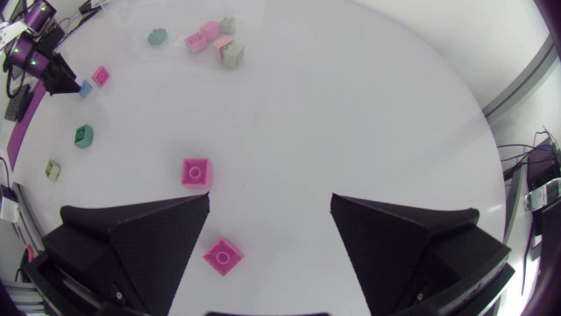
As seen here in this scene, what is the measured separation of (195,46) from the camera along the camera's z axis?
0.315m

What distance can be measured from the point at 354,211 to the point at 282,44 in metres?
0.340

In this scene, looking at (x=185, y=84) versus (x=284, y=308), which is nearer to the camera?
(x=284, y=308)

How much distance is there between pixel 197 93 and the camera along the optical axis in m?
0.282

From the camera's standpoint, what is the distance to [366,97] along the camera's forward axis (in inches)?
11.75

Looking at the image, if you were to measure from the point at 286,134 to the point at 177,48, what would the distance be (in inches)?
10.88

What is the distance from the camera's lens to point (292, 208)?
0.225m

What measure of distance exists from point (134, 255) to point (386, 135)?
1.049 ft

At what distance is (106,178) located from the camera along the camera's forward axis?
218mm

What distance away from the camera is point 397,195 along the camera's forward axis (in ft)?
0.773

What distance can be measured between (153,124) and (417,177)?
0.409 m

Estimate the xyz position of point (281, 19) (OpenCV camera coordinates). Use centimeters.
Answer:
(2.0, -28.3, 37.6)

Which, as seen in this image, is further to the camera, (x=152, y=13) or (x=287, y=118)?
(x=152, y=13)

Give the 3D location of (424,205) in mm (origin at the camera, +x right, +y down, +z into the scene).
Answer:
(232, 88, 230)

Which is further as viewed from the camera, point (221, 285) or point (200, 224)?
point (221, 285)

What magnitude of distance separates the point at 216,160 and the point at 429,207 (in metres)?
0.323

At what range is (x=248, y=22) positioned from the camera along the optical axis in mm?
363

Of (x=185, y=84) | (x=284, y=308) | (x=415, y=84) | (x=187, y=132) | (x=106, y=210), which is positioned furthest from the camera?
(x=415, y=84)

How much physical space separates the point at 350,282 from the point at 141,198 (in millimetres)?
284

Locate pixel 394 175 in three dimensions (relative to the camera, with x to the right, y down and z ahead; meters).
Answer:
(0.175, 0.039, 0.247)

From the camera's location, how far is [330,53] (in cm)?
33.5

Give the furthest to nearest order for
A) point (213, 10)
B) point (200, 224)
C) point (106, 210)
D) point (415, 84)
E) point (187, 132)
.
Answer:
point (213, 10)
point (415, 84)
point (187, 132)
point (200, 224)
point (106, 210)

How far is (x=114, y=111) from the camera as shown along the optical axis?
0.263m
